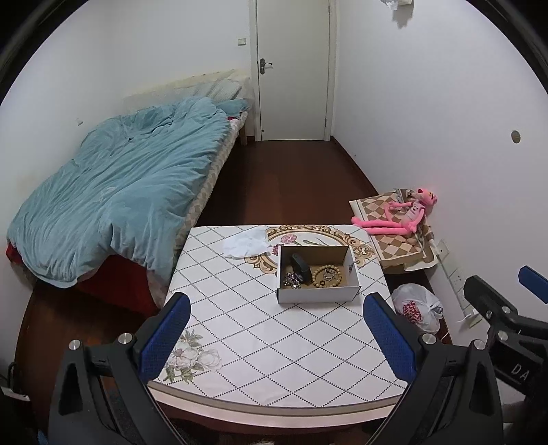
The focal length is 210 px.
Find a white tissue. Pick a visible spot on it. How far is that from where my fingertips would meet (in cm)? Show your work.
Where the fingertips would meet: at (275, 287), depth ≈ 13.1 cm
White tissue: at (250, 243), depth ≈ 58.8 cm
Forward = object depth - fingertip depth = 58.8 - 13.1 = 45.7 cm
Right of the fingertips ≈ -7.1 cm
Down from the fingertips ≈ -0.5 cm
Straight-line distance = sqrt(forward^2 + right^2 + down^2) = sqrt(45.7^2 + (-7.1)^2 + (-0.5)^2) = 46.3 cm
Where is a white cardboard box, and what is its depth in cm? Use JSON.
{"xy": [339, 255], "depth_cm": 51.4}
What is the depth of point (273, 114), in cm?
216.3
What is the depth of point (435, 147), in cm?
73.4
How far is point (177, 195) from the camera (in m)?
0.609
